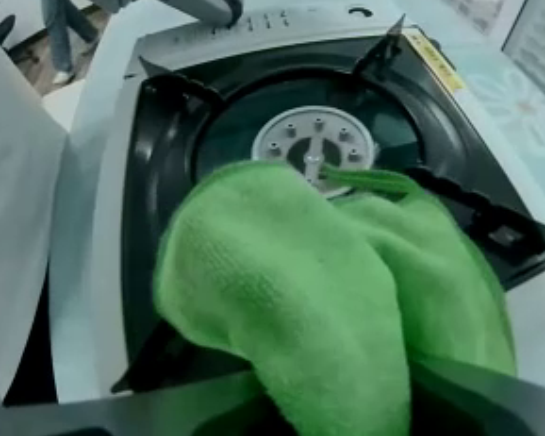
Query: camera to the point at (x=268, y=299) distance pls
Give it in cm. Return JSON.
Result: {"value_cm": 8}
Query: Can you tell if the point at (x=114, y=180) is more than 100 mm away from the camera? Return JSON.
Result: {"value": true}
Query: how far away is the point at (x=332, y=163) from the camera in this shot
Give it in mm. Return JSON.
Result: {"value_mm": 156}
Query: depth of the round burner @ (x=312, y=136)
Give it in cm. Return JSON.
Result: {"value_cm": 16}
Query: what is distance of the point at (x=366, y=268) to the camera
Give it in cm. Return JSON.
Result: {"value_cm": 9}
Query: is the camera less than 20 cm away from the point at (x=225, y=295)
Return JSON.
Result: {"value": true}
